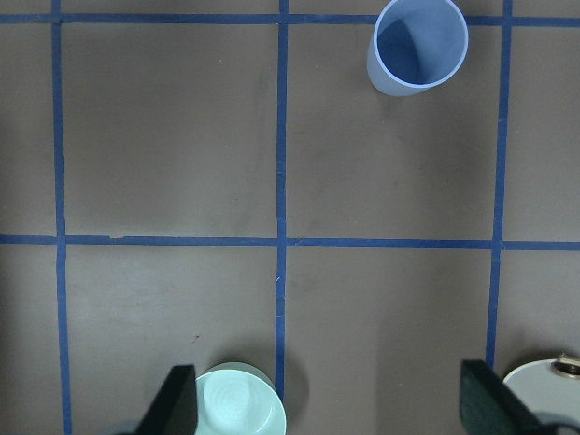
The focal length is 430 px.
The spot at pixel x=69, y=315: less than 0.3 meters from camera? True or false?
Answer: False.
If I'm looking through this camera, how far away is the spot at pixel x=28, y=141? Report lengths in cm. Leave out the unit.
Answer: 47.3
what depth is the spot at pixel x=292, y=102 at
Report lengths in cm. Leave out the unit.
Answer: 46.5
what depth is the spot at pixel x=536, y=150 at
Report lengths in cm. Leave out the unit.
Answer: 46.6
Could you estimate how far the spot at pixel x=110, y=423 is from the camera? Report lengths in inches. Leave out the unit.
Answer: 19.8
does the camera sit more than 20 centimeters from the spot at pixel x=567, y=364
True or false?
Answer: True.
